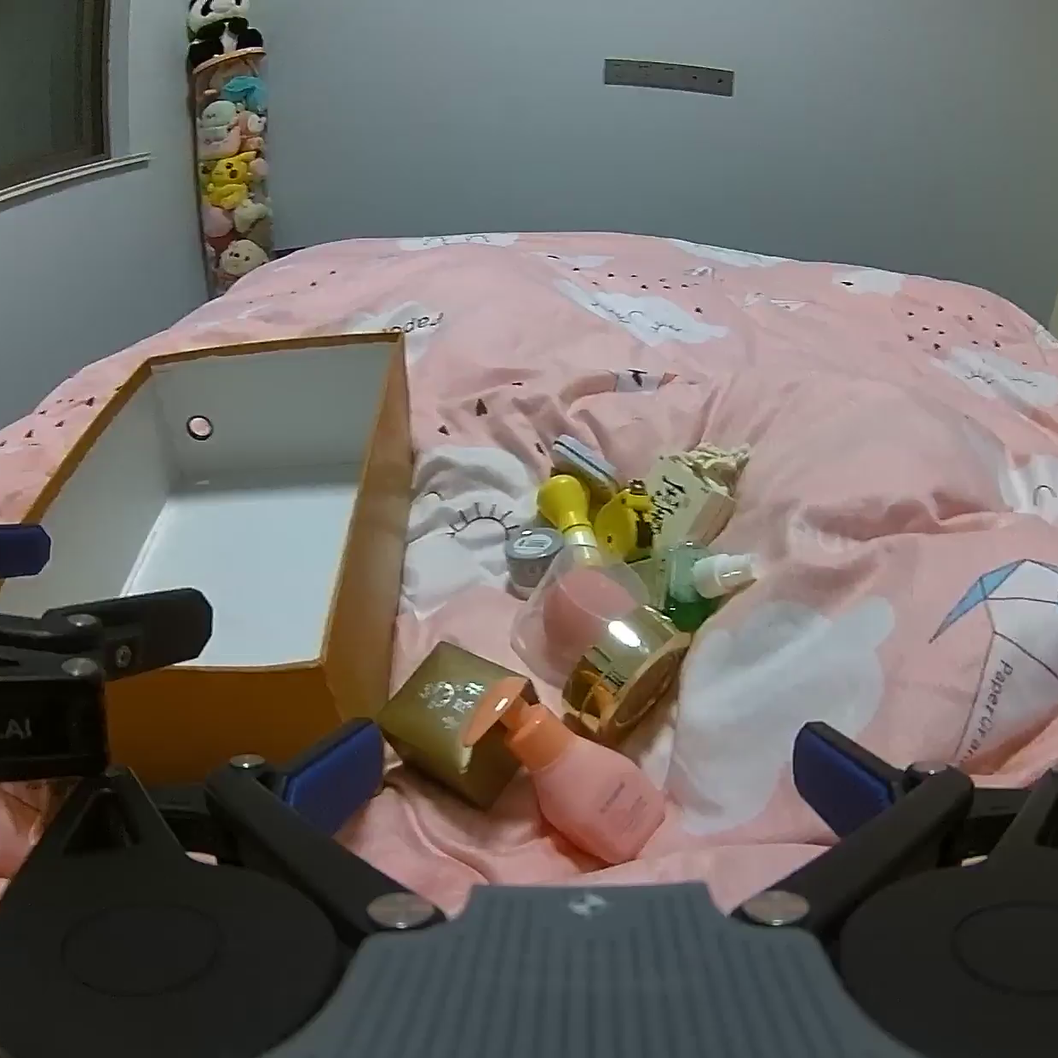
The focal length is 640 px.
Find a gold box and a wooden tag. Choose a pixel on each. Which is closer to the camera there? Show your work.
Gold box: pixel (452, 725), depth ≈ 28.3 cm
Wooden tag: pixel (682, 503), depth ≈ 41.1 cm
Compare the depths: 28.3 < 41.1
Closer: gold box
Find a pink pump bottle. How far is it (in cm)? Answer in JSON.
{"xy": [593, 793], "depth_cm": 27.5}
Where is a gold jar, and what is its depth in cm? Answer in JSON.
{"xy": [627, 674], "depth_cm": 31.3}
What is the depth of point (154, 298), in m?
1.56
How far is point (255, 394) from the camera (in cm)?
42.9
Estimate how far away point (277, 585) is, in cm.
39.2
